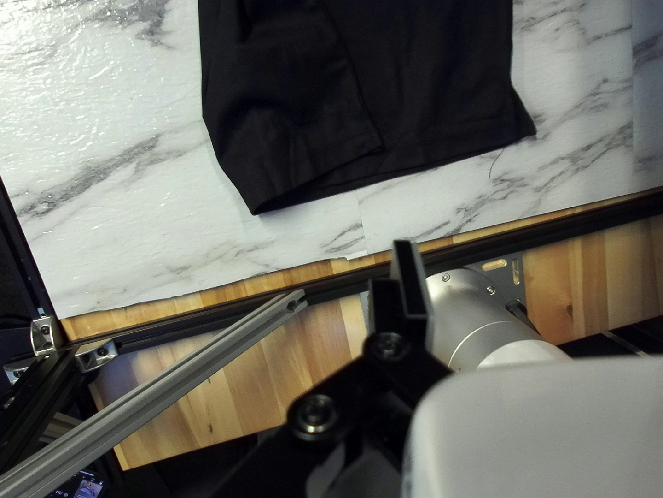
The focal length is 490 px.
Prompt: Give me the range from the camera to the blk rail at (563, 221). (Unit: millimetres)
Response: 525

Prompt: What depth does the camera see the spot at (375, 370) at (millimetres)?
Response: 102

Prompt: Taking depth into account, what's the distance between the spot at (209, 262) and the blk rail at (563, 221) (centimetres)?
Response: 38.0

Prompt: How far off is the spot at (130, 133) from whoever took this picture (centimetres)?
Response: 43.7

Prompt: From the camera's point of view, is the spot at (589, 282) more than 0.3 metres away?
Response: Yep

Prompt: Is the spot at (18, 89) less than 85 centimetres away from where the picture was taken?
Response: Yep

